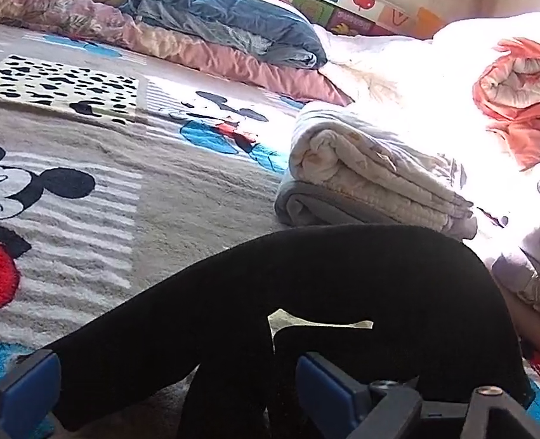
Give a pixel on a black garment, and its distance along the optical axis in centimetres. 309,298, 18 centimeters
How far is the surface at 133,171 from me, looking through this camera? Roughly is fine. 48 centimeters.
